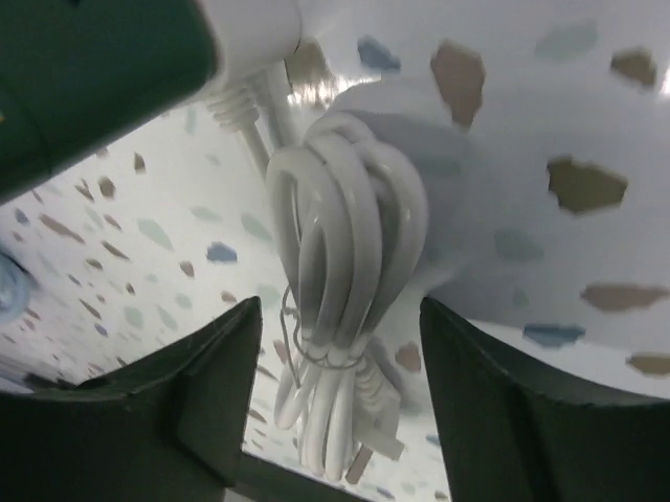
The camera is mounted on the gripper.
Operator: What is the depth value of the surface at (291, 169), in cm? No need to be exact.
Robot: 11
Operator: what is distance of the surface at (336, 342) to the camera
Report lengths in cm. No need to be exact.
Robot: 13
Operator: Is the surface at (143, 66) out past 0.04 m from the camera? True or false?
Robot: True
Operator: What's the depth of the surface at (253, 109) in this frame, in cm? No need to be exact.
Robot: 12
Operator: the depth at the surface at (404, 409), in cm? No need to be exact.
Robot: 20
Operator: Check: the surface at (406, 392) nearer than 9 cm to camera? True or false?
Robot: False
